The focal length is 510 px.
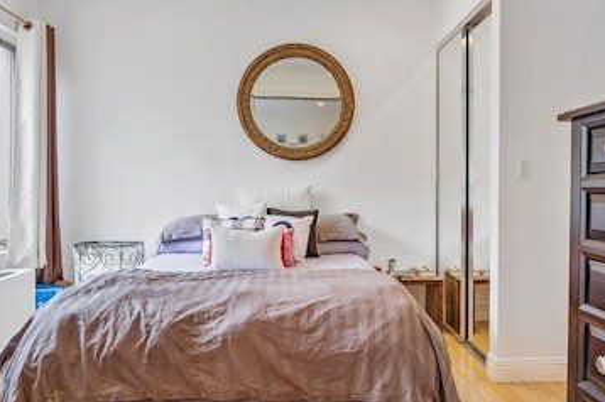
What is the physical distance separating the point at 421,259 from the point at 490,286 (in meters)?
1.13

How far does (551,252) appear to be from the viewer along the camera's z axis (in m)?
2.83

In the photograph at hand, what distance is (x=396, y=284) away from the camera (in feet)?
7.42

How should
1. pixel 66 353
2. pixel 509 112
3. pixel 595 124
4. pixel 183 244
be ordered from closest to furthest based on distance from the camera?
pixel 595 124, pixel 66 353, pixel 509 112, pixel 183 244

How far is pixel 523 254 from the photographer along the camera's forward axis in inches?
111

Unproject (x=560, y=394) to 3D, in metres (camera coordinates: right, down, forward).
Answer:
(1.37, 1.02, 2.65)

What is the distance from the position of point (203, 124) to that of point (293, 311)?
8.06 feet

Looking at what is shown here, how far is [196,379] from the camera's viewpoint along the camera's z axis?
184cm

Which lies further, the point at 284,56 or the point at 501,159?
the point at 284,56

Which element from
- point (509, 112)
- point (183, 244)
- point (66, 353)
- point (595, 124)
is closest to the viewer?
point (595, 124)

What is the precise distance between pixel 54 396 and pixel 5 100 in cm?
258

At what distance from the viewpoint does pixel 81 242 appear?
4.02 m

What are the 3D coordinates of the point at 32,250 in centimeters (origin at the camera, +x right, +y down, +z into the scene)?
(-181, 33, 349)

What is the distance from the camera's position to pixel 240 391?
6.00 feet

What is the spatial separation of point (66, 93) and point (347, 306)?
315cm

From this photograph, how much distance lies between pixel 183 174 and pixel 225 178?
0.34 m

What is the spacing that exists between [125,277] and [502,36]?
234 cm

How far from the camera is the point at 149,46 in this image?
13.2ft

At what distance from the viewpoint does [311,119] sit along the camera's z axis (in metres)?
4.05

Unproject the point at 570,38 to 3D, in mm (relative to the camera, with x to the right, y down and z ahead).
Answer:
(1514, -921, 2802)

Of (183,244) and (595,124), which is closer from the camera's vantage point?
(595,124)

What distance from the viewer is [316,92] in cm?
404

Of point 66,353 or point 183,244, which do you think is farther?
point 183,244
